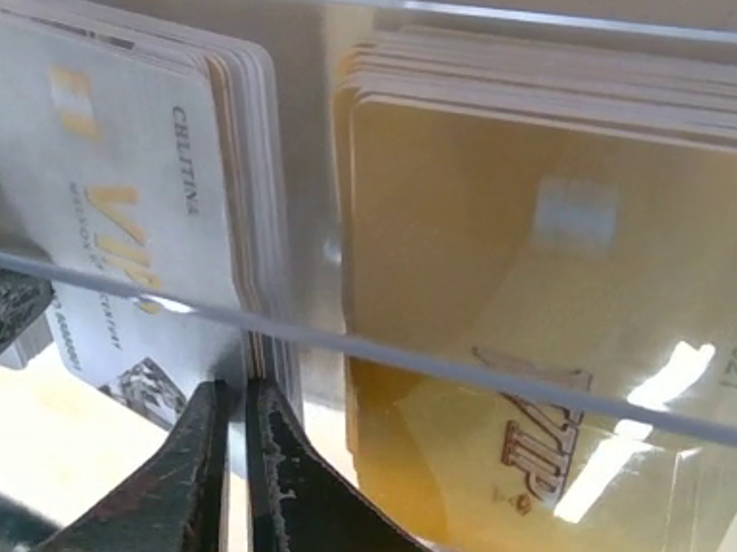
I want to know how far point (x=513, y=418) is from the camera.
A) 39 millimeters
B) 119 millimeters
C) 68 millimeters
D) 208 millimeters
B

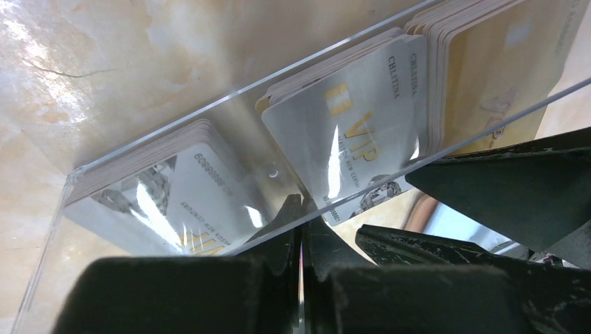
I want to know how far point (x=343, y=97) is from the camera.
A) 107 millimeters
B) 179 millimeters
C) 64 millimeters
A

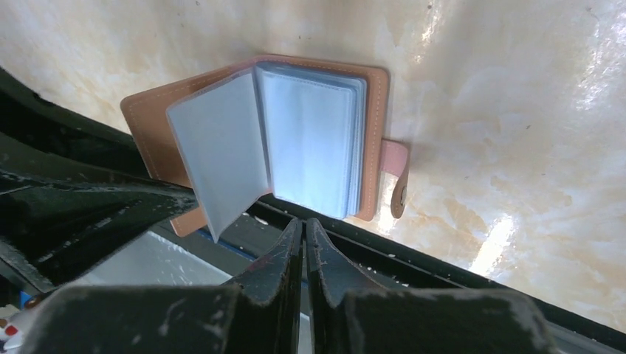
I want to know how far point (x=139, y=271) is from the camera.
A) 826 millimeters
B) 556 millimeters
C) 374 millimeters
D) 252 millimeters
B

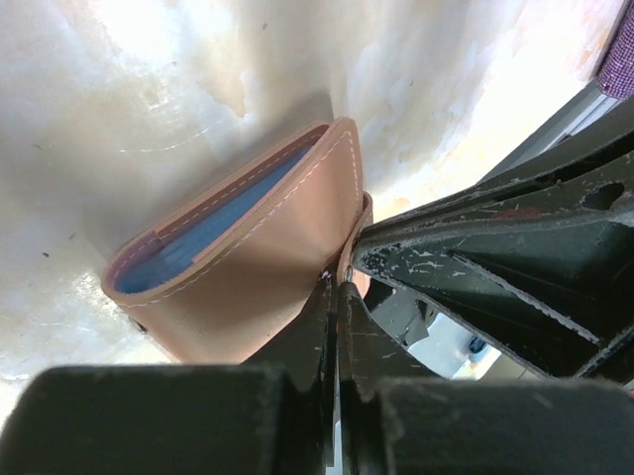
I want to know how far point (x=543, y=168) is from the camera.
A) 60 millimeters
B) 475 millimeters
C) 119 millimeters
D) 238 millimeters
C

